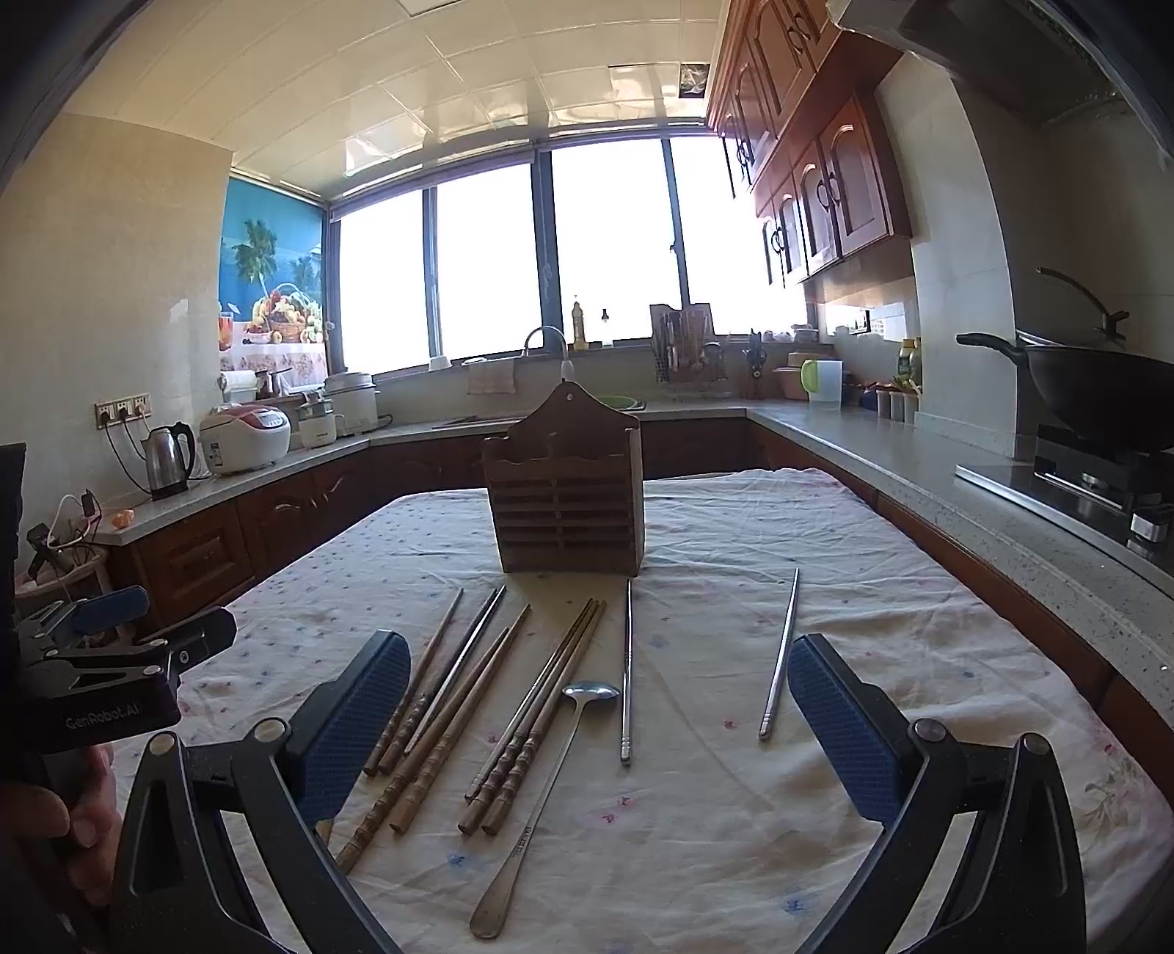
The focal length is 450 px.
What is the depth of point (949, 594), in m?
0.284
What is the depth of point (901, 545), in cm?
38.7
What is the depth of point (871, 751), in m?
0.062
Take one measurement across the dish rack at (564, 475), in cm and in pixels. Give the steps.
Actual size ≈ 18.4 cm
Opposite edges: (559, 385), (566, 572)
Size in pixels = √((566 − 559)² + (572 − 385)²) = 187 px
